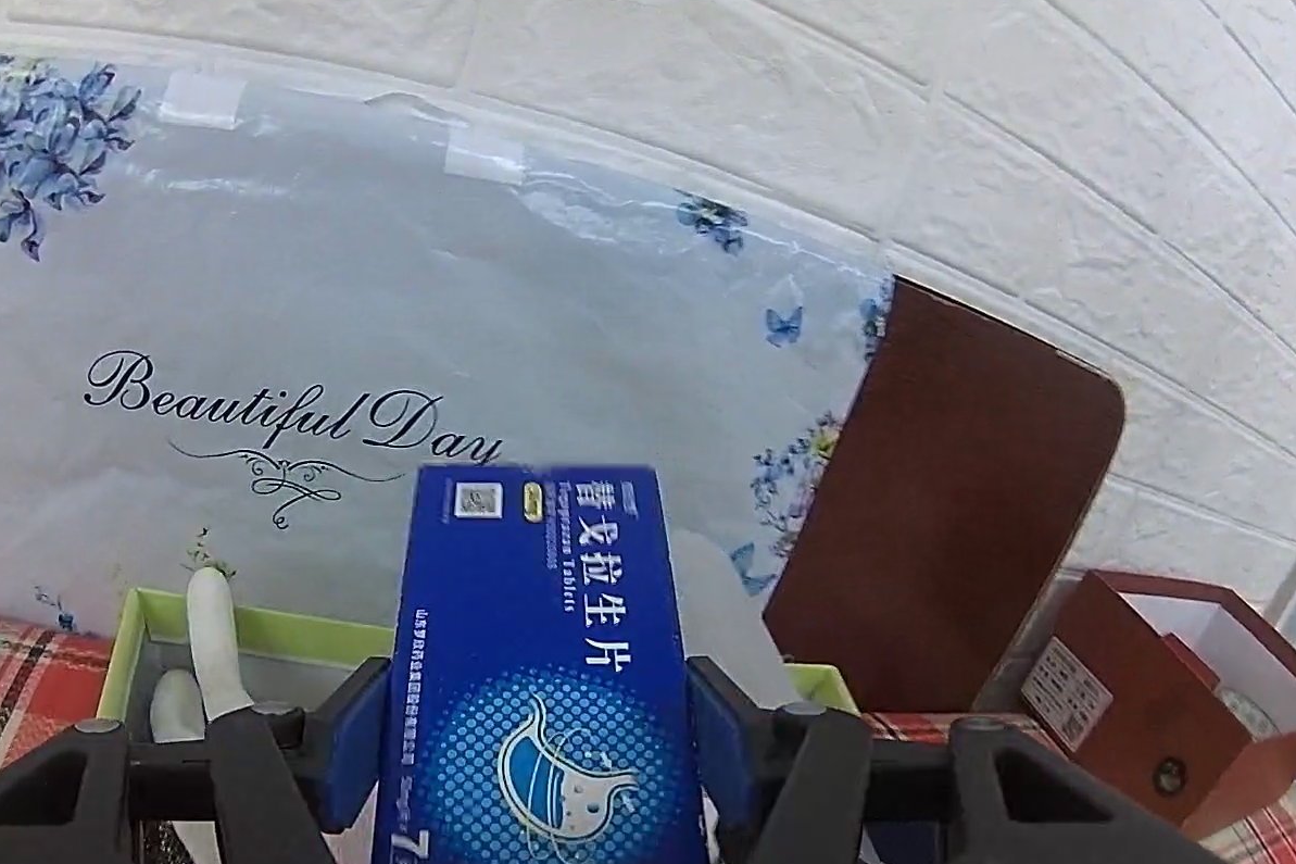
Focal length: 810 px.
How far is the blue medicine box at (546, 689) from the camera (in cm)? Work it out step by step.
True size ≈ 5.0 cm
Endpoints: (391, 693), (688, 687)
Size in the image = √((688 − 391)² + (693 − 687)²) = 297 px
Depth = focal length × true size / size in the image = 810 × 5.0 / 297 = 13.6 cm
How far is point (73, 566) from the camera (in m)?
0.325
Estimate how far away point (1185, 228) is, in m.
0.355
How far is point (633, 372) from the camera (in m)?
0.322
